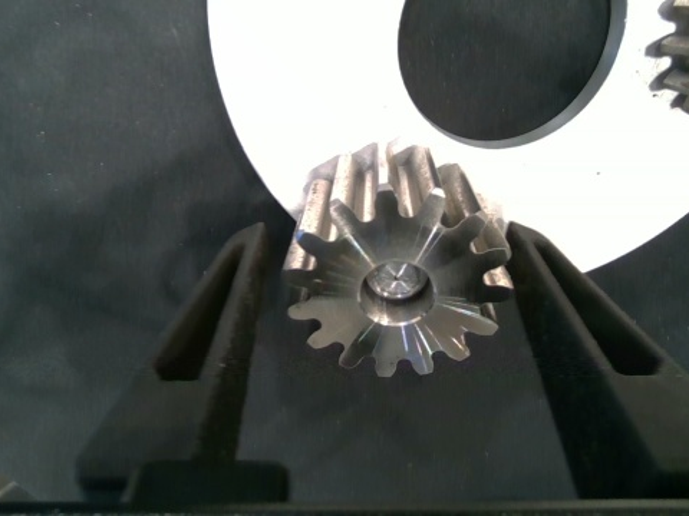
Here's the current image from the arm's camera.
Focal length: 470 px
- Between the larger gear seen at (396, 277) and the surface at (528, 449), what's the distance? Use a full sentence.
- Going straight from the larger gear seen at (396, 277) to the surface at (528, 449) covers 11.8 centimeters.
- Along the viewing direction, how far away is the larger gear seen at (396, 277)? Use a full sentence.
- The camera is separated from the larger gear seen at (396, 277) by 10.9 centimeters.
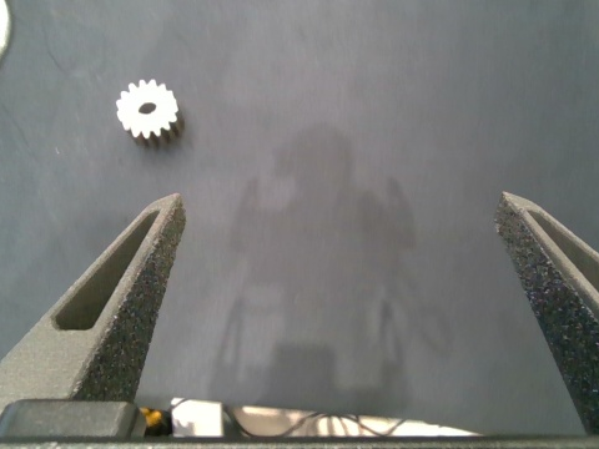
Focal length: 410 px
- Between the surface at (189, 304) and the loose smaller gear seen at (149, 114), what's the distance? Use a full sentence.
- Going straight from the surface at (189, 304) to the loose smaller gear seen at (149, 114) covers 14.2 centimeters.
- Along the viewing direction, how far away is the loose smaller gear seen at (149, 114)? Use a full sentence.
- The camera is separated from the loose smaller gear seen at (149, 114) by 29.7 centimeters.
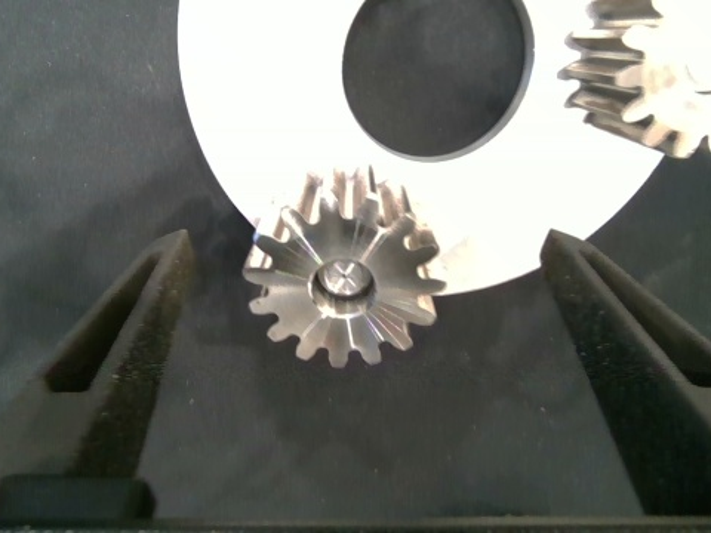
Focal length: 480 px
- Between the larger gear seen at (345, 282) and the shorter-toothed gear seen at (673, 67), what's the distance? Use a full sentence.
- Going straight from the larger gear seen at (345, 282) to the shorter-toothed gear seen at (673, 67) covers 8.2 centimeters.
- Along the viewing direction, how far away is the larger gear seen at (345, 282)? Use a full sentence.
- The camera is separated from the larger gear seen at (345, 282) by 11.3 centimeters.
